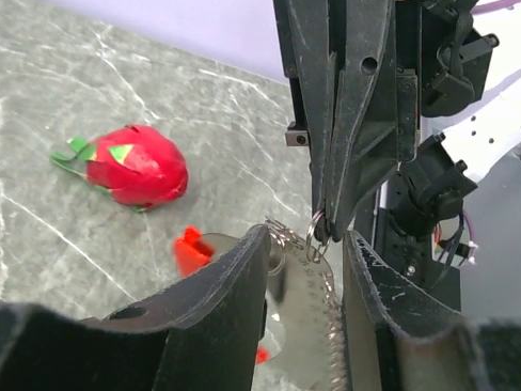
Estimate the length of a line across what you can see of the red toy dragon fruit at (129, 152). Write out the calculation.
Real size ~ 8.4 cm
Edge pixels: (106, 191), (146, 126)
Size in the image = sqrt((146 - 106)**2 + (191 - 126)**2) = 76 px
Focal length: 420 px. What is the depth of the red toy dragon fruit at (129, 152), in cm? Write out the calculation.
Depth = focal length * real size / size in the image = 420 * 8.4 / 76 = 46.4 cm
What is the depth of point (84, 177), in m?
0.516
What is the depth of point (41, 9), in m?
0.701
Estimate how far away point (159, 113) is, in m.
0.624
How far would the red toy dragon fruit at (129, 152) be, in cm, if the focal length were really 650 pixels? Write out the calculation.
Depth = focal length * real size / size in the image = 650 * 8.4 / 76 = 71.8 cm
